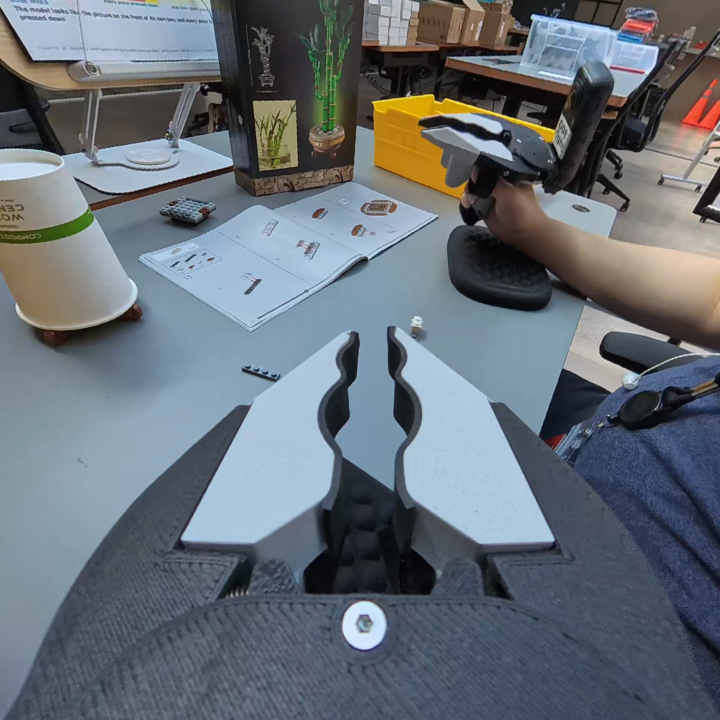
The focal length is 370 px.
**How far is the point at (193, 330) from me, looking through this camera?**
35.0 cm

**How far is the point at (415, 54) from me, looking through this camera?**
337.4 cm

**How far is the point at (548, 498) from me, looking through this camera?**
6.9 cm

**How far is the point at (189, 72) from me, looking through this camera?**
51.7 cm

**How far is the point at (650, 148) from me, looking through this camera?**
474.9 cm

